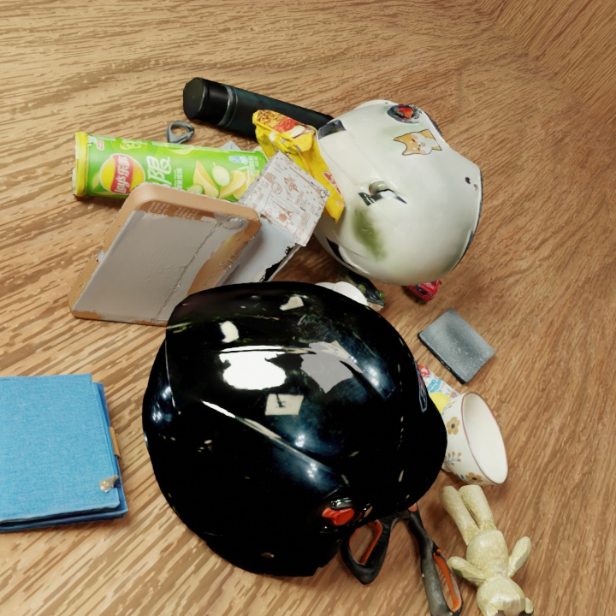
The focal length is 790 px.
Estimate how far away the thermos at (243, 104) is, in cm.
119.3
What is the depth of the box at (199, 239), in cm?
81.5
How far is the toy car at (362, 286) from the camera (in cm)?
106.6
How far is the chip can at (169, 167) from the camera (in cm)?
90.6
